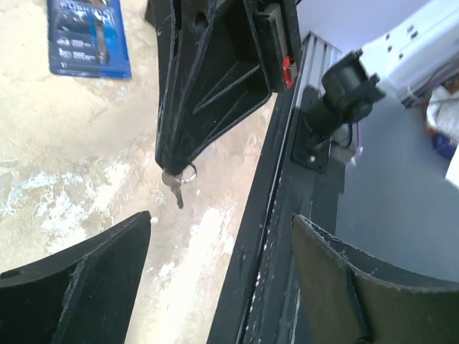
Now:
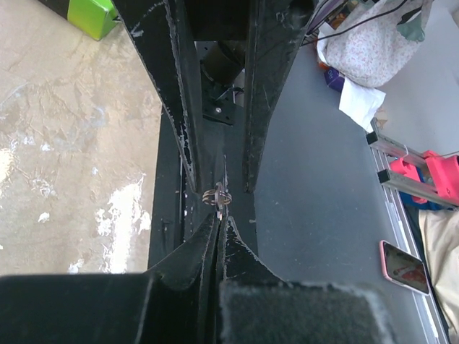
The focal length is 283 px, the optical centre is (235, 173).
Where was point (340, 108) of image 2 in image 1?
[446, 177]
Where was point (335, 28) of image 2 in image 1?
[451, 93]
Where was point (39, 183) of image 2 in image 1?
[156, 193]
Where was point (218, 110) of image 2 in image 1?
[312, 158]
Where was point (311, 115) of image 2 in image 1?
[411, 178]
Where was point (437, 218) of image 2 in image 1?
out of view
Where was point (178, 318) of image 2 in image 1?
on the gripper
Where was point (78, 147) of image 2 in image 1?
[189, 170]
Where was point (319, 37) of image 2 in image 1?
[430, 101]
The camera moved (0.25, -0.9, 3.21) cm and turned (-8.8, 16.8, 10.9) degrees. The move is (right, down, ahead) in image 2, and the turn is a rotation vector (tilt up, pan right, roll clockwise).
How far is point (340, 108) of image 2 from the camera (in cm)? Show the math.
Match in image 1: (446, 177)
Lens distortion: small
With the camera's turn undone = (446, 177) rotated by (8.8, -16.8, -10.9) degrees = (334, 108)
Shift in x = 334 - 340 = -6 px, too small to triangulate
Depth by eye ≈ 72.9 cm
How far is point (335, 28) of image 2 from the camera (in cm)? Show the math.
Match in image 1: (451, 93)
Lens distortion: small
With the camera's turn undone = (451, 93) rotated by (8.8, -16.8, -10.9) degrees = (330, 31)
Shift in x = 330 - 335 = -5 px, too small to triangulate
Depth by eye ≈ 80.3 cm
